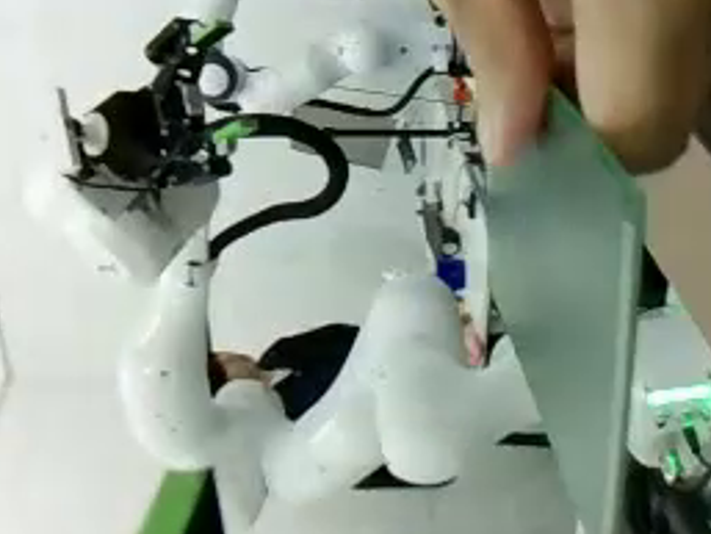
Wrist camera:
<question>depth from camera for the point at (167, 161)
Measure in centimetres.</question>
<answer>about 87.9 centimetres</answer>
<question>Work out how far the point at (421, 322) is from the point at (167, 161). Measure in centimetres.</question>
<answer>about 35.6 centimetres</answer>
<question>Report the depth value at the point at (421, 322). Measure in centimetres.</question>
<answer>about 108.8 centimetres</answer>
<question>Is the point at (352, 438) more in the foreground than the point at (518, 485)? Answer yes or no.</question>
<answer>yes</answer>
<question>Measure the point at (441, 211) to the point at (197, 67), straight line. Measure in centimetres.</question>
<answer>about 195.9 centimetres</answer>
